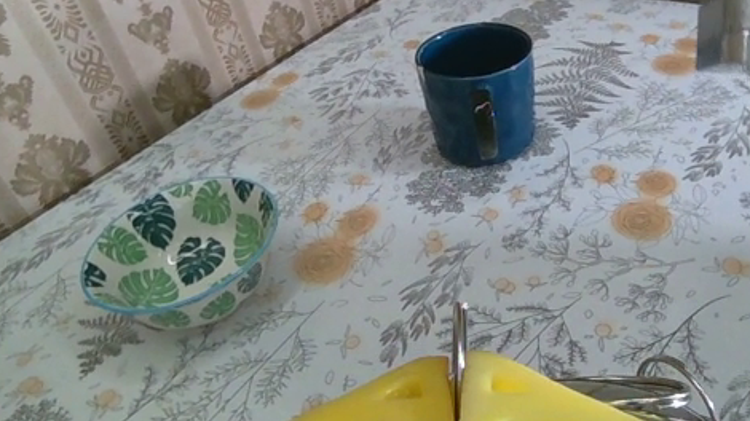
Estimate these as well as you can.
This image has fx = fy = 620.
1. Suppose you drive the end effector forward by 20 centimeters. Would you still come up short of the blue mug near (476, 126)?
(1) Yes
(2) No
1
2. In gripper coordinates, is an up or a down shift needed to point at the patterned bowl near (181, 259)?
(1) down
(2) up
1
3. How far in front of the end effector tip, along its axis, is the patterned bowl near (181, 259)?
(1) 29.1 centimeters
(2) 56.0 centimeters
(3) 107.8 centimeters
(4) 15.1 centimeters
1
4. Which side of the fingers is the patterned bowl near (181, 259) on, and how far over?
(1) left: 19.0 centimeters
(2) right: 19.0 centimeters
1
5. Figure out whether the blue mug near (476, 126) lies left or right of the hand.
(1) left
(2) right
2
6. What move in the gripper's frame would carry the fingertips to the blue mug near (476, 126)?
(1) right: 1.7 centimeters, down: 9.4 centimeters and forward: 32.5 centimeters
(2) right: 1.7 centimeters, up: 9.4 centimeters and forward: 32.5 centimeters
1
